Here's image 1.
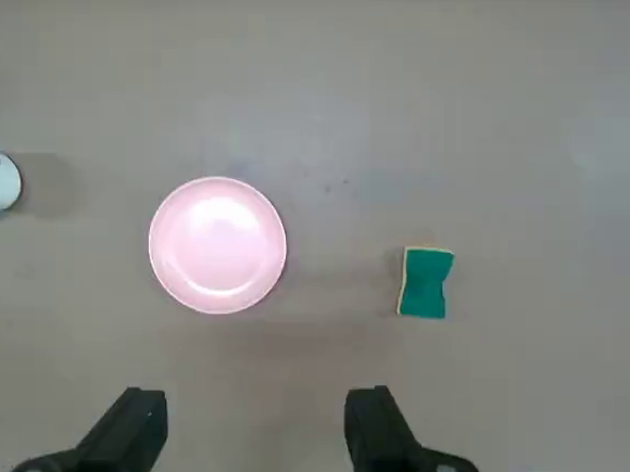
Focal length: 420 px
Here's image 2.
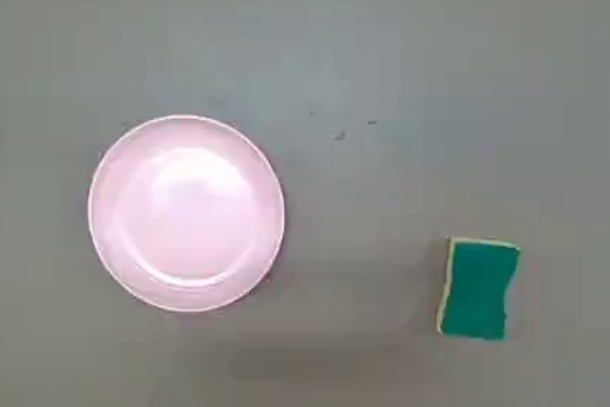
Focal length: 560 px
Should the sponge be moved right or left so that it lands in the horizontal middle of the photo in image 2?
Left.

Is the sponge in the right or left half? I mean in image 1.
Right.

